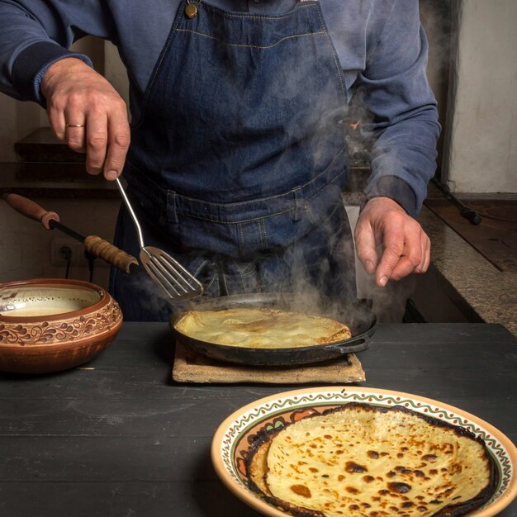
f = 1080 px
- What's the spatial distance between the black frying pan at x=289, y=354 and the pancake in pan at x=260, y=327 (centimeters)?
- 15cm
